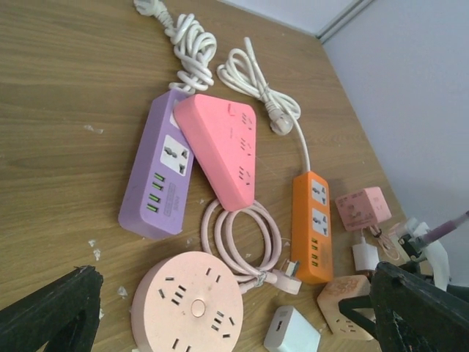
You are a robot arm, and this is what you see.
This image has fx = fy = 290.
### To move the orange power strip farther from the middle of the picture, which way would it have to go, right or left?
right

### To push the orange power strip off the farther of the photo's left and right edges, which side of it do I poke, left or right?
right

